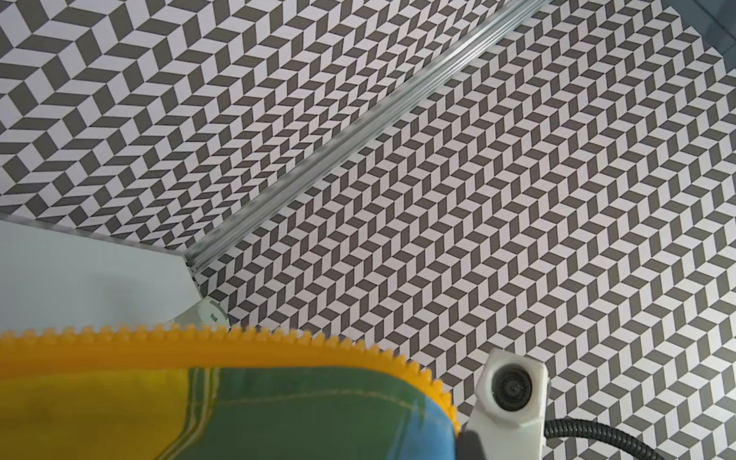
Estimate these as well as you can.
Is the surface at <540, 29> further back in the scene than the surface at <718, 179>? Return a boolean.
true
Along the viewing direction, how far away is the surface at <169, 85>? Use a full sentence.
The surface at <169, 85> has a depth from the camera of 0.538 metres.
What's the camera's distance to the surface at <441, 72>? Use a full sentence.
Looking through the camera, the surface at <441, 72> is about 0.739 metres away.
Is the surface at <572, 345> nearer to the camera than the surface at <467, 144>, or the other way round? Use a full sentence.
Between the surface at <467, 144> and the surface at <572, 345>, the one closer to the camera is the surface at <572, 345>.
